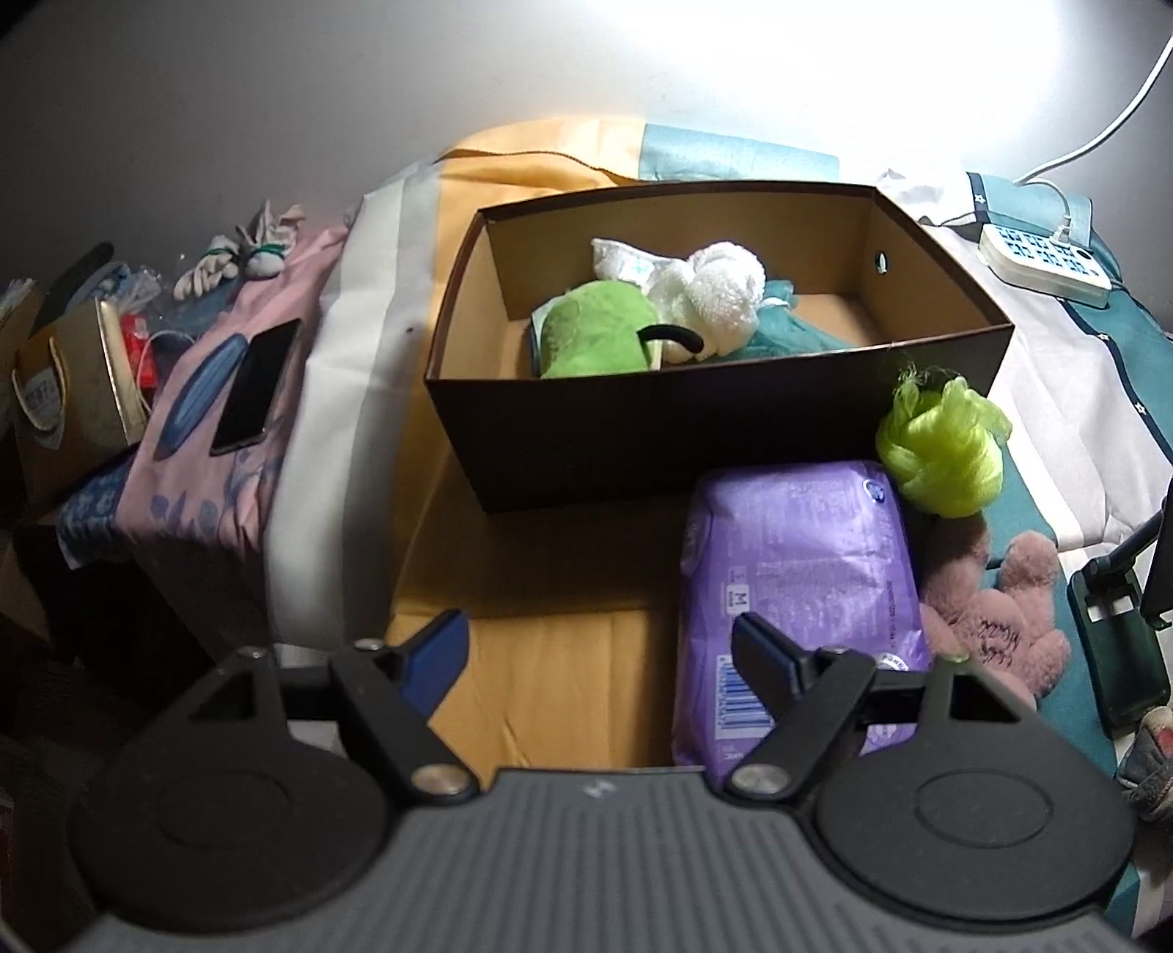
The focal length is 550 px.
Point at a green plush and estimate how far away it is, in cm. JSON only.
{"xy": [594, 340], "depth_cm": 28.9}
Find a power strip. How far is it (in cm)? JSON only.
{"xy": [1040, 265], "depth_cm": 40.9}
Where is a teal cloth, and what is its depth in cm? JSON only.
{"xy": [792, 334], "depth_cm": 35.7}
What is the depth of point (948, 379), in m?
0.24
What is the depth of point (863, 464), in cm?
24.8
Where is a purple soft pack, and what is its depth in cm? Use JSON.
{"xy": [795, 578], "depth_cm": 21.8}
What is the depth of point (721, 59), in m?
0.46
